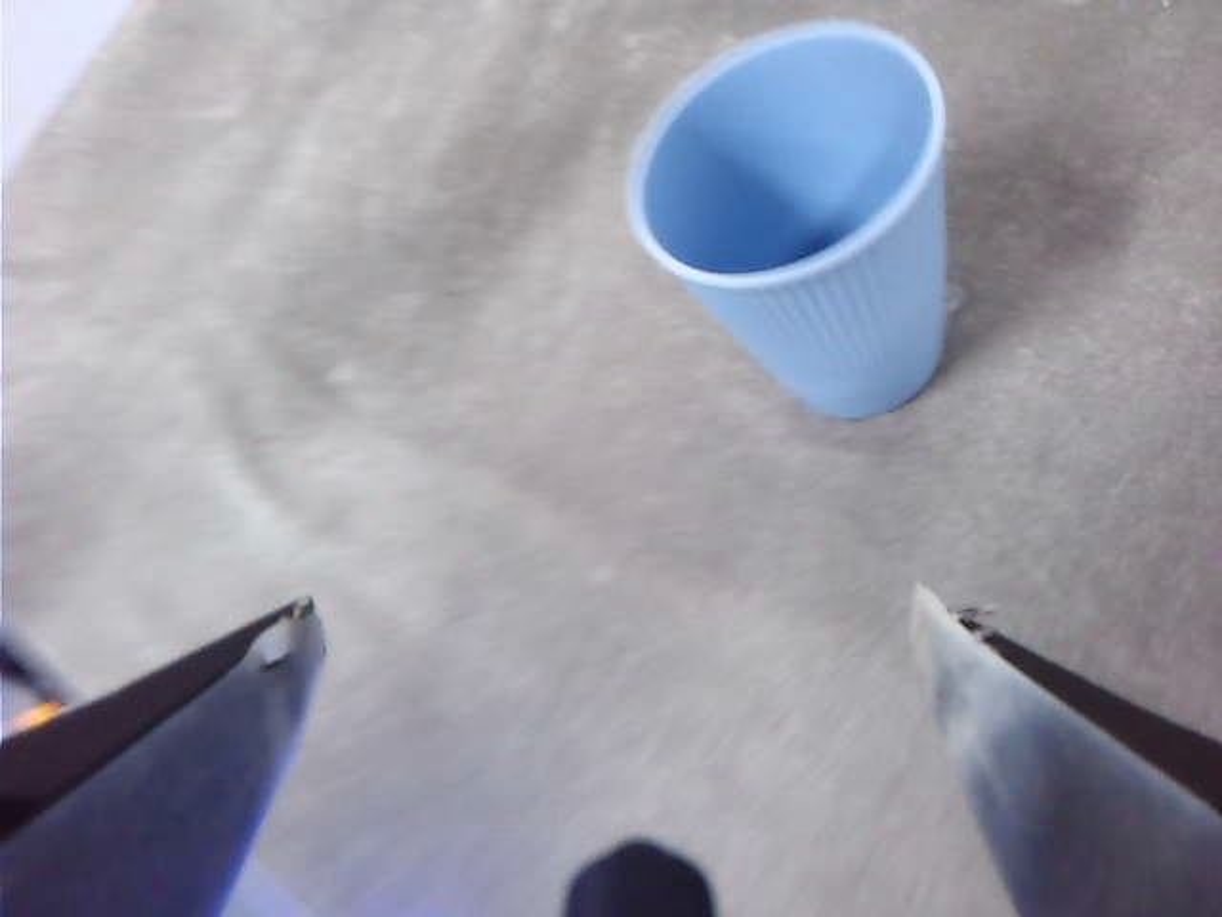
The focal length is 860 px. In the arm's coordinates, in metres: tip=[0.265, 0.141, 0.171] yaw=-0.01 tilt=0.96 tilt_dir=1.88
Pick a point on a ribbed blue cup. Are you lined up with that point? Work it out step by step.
Ribbed blue cup: at (787, 180)
Spot straight below the gripper: (844, 814)
Error right in the picture ≈ 0.015 m (as if seen from straight overhead; perspective puts the point's pixel left of the landing spot)
Error up in the picture ≈ 0.182 m
Picture right, in the arm's axes = (cos(yaw), sin(yaw)) = (cos(-0.01), sin(-0.01)) = (1.000, -0.010)
Picture up, in the arm's axes = (-sin(yaw), cos(yaw)) = (0.010, 1.000)
Move = error right × picture right + error up × picture up = 0.015 × (1.000, -0.010) + 0.182 × (0.010, 1.000) = (0.017, 0.182) m
New position = tip + move = (0.265, 0.141) + (0.017, 0.182) = (0.282, 0.323) m
Length of the move = √(0.017² + 0.182²) = 0.183 m
Lined up (within 0.02 m)? 0.183 ≥ 0.02, so no
